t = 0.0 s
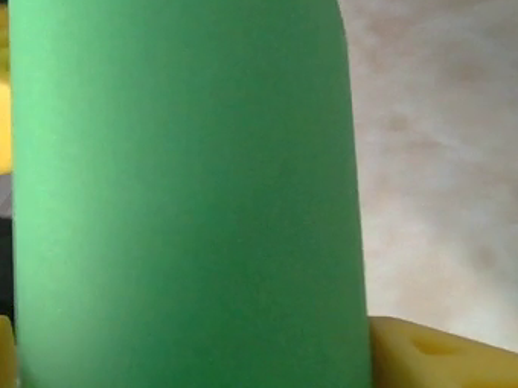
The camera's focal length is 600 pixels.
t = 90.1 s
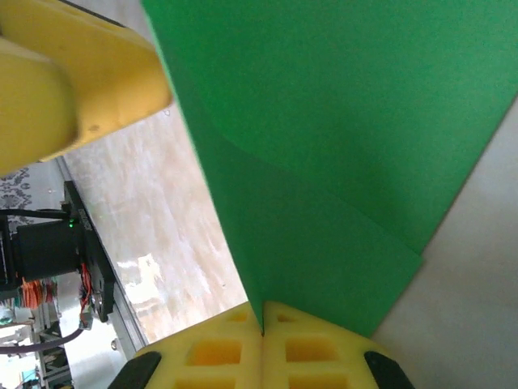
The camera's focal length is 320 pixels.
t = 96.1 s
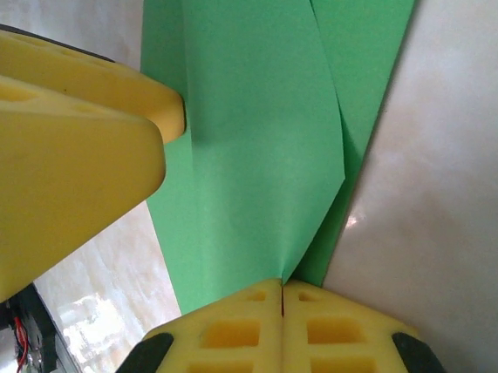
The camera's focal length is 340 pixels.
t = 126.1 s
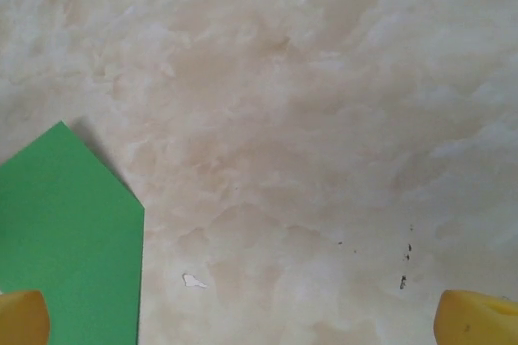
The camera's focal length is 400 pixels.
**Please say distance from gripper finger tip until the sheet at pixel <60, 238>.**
20.3 centimeters

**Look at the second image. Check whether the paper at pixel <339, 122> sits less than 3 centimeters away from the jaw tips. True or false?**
false

